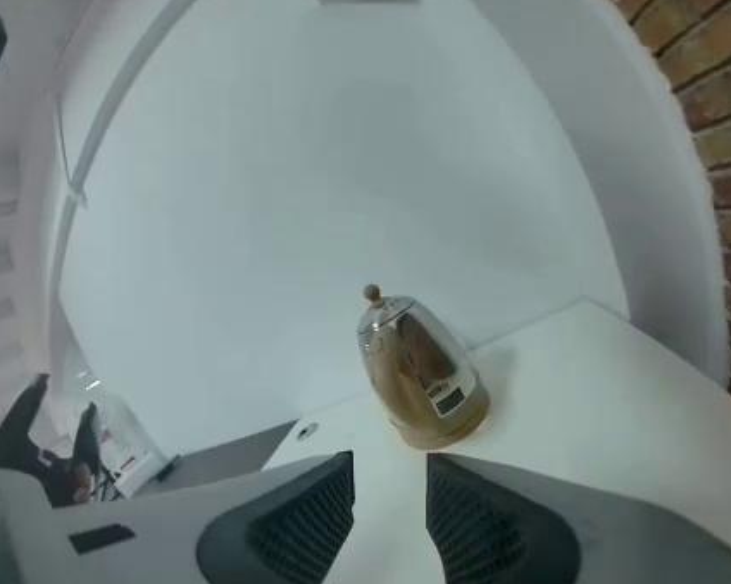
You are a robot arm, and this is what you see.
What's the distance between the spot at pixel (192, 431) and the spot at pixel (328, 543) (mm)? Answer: 1295 mm
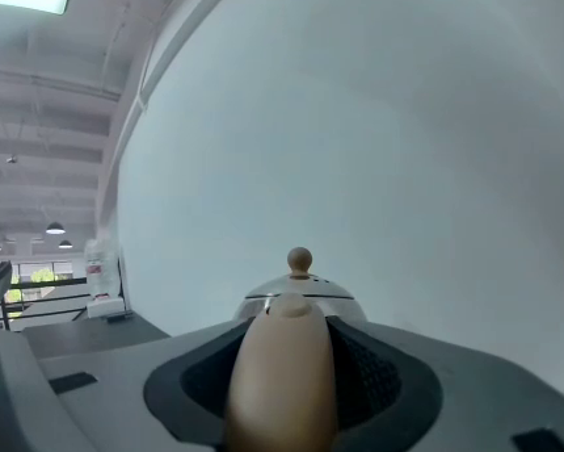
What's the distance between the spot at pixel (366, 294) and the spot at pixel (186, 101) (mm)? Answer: 803 mm
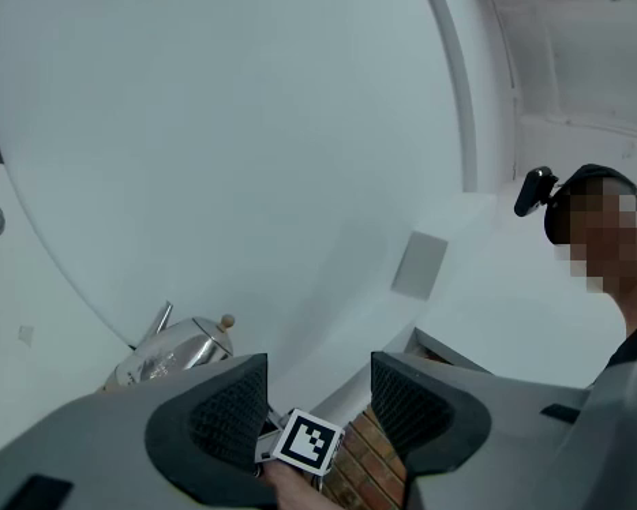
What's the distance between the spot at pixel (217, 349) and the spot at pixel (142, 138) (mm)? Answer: 382 mm
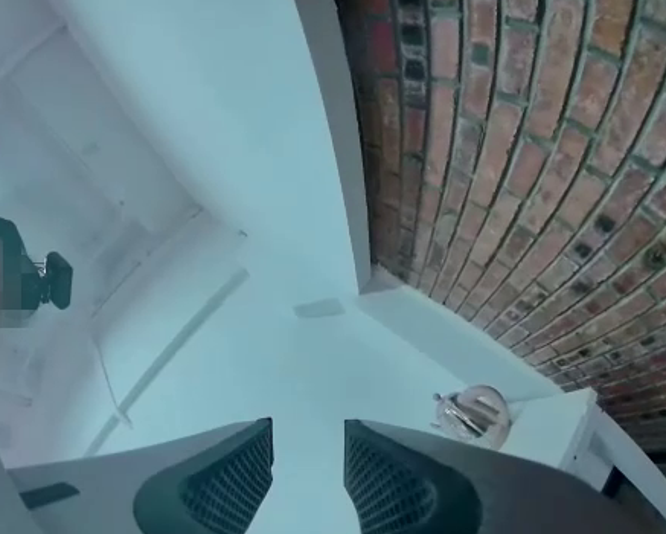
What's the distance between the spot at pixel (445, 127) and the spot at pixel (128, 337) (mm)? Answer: 1925 mm
